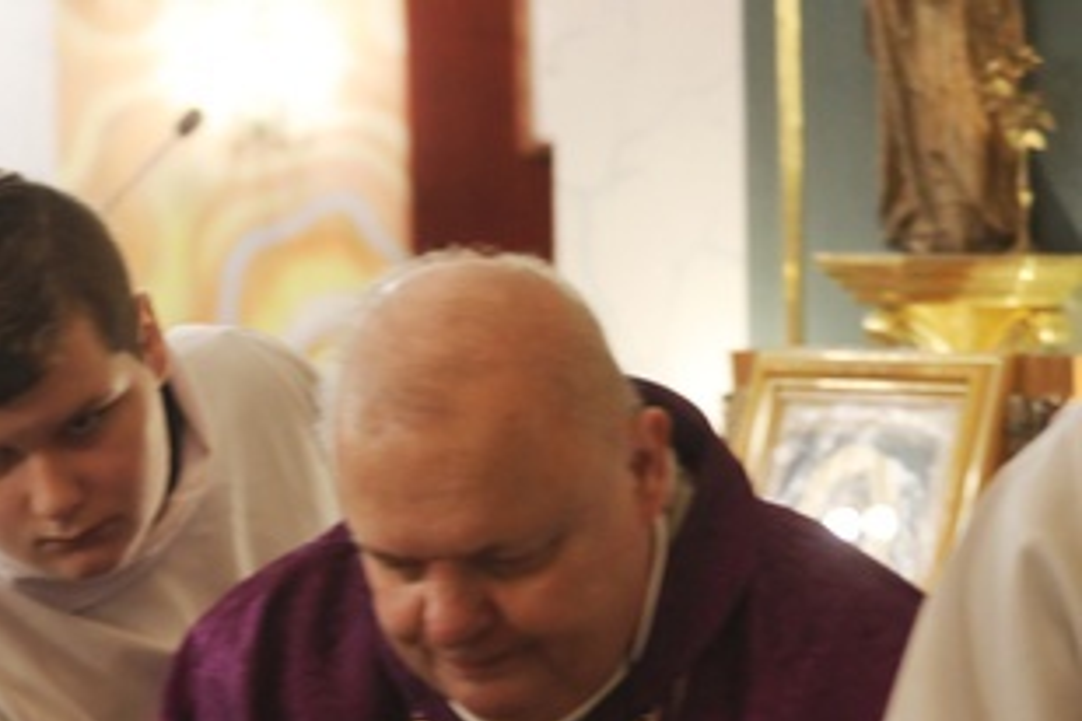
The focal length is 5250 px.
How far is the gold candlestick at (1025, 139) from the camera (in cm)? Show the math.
Edge pixels: (989, 60), (1030, 250)
True size: about 32.8 cm
Size in pixels = sqrt((1030 - 989)^2 + (250 - 60)^2) = 194 px
Distance = focal length * true size / size in pixels = 5250 * 32.8 / 194 = 887.6 cm
